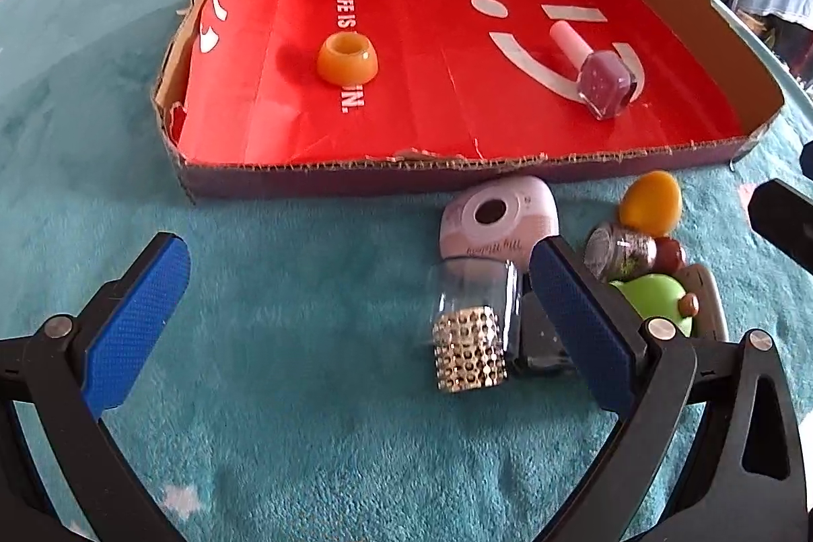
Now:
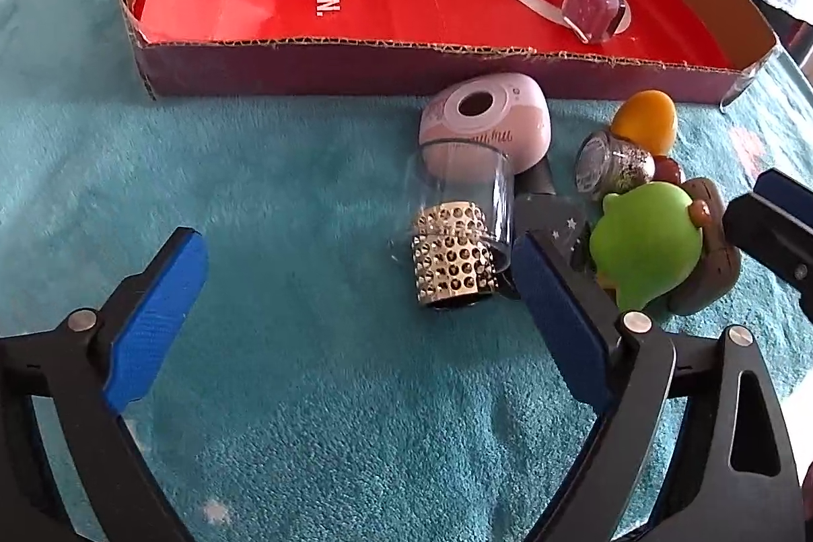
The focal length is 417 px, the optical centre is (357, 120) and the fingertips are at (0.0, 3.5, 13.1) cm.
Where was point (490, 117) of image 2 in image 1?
[503, 226]
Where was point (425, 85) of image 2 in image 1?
[445, 184]
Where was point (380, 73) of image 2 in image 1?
[403, 184]
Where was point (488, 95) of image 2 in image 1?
[501, 203]
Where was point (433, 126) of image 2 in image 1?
[451, 232]
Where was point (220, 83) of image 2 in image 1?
[255, 192]
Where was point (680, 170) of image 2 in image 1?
[681, 248]
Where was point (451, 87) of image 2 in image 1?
[469, 190]
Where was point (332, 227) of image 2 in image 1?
[364, 324]
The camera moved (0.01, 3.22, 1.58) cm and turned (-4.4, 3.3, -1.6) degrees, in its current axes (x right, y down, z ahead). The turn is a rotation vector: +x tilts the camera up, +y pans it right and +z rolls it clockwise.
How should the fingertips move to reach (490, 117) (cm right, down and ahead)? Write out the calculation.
Same point in image 1: (503, 226)
Lens distortion: too large to triangulate
Depth ≈ 14.3 cm
Right of the camera ≈ 4.8 cm
Down from the camera ≈ -0.1 cm
Offset = (right, down, depth) - fingertips = (4.8, -0.1, 14.3) - (0.0, 3.5, 13.1) = (4.8, -3.6, 1.2) cm
Between the fingers? no
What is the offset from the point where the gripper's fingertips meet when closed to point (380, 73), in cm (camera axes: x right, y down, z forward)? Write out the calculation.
Same point in image 1: (403, 184)
Lens distortion: small
Corrected for the turn = (403, 184) rotated by (4.4, -3.3, 1.6) degrees = (377, 152)
Parallax in y = 152 - 73 = 79 px
Pixels from centre = 152 - 120 = 32 px
Depth = (focal length * move down - pixels from centre * move ahead) / parallax = (417 * 3.22 - 32 * 1.58) / 79 = (1342.74 - 50.56) / 79 = 1292.18 / 79 = 16.4 cm
Right of the camera = (x - centre x) * depth / focal length = (380 - 357) * 16.4 / 417 = 0.9 cm
Down from the camera = (y - centre y) * depth / focal length = (73 - 120) * 16.4 / 417 = -1.8 cm
Offset = (right, down, depth) - fingertips = (0.9, -1.8, 16.4) - (0.0, 3.5, 13.1) = (0.9, -5.3, 3.3) cm
Between the fingers? no
